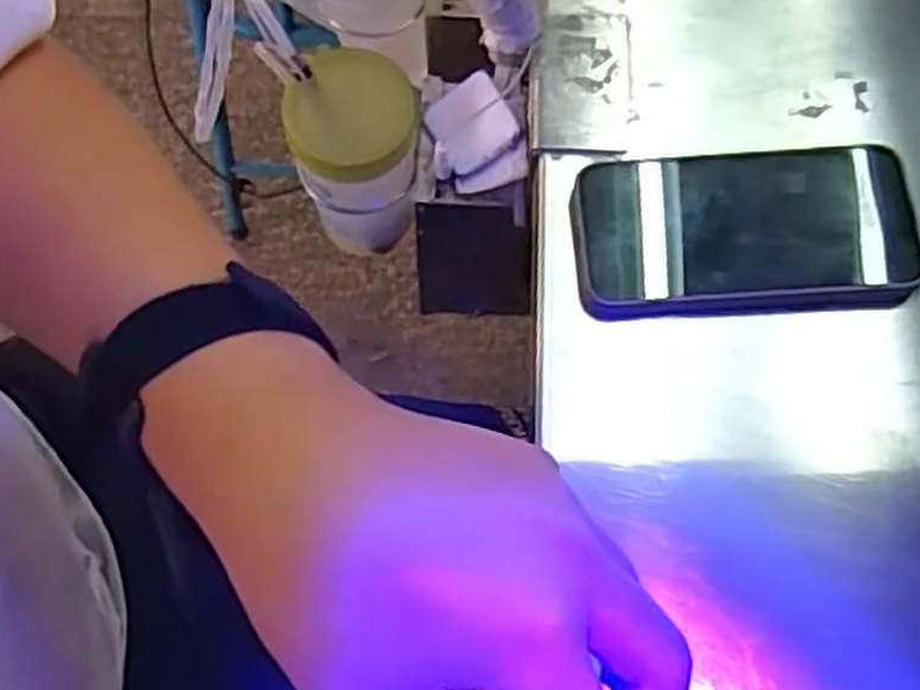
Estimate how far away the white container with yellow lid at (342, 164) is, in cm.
57.6
